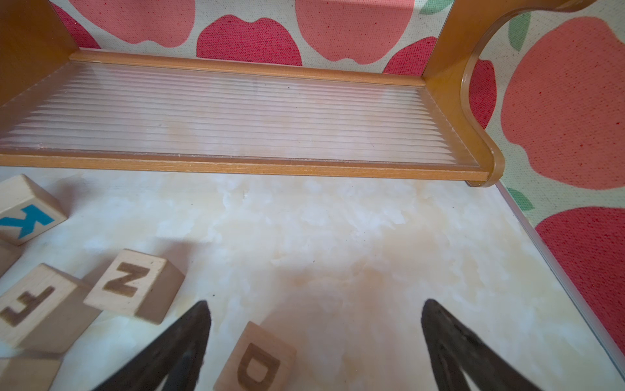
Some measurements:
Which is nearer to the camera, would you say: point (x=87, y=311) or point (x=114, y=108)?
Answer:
Point (x=87, y=311)
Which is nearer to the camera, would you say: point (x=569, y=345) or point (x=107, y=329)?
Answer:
Point (x=107, y=329)
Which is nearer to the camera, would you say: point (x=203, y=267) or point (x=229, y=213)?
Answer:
Point (x=203, y=267)
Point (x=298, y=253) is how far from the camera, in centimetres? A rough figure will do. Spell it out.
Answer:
Seventeen centimetres
